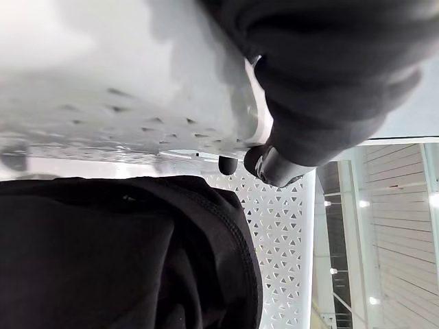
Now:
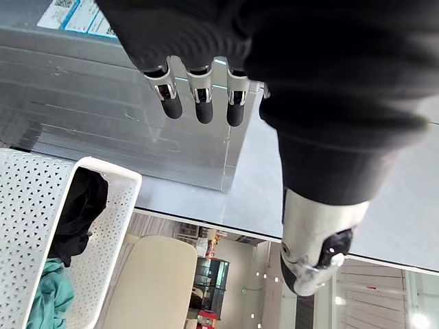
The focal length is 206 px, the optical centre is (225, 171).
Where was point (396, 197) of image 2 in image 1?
hidden
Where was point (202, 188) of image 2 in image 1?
hidden
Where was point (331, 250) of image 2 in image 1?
on the gripper
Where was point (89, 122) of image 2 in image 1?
hidden
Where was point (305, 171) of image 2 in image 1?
on the gripper
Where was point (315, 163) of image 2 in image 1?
on the gripper
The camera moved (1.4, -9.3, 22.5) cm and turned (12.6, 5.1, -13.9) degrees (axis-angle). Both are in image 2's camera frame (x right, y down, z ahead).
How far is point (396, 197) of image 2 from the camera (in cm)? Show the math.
Same point in image 1: hidden, so can't triangulate
Depth by eye ≈ 90.8 cm
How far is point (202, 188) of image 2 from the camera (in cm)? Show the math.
Same point in image 1: hidden, so can't triangulate
Depth by eye ≈ 72.0 cm
